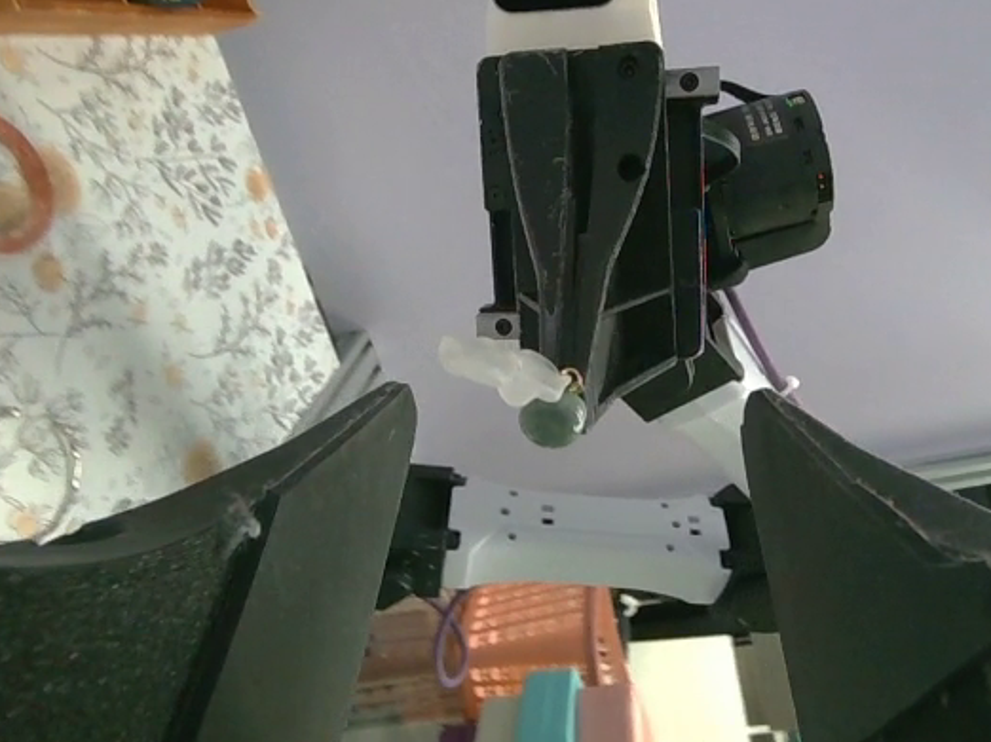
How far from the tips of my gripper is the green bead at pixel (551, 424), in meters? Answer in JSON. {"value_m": 0.016}
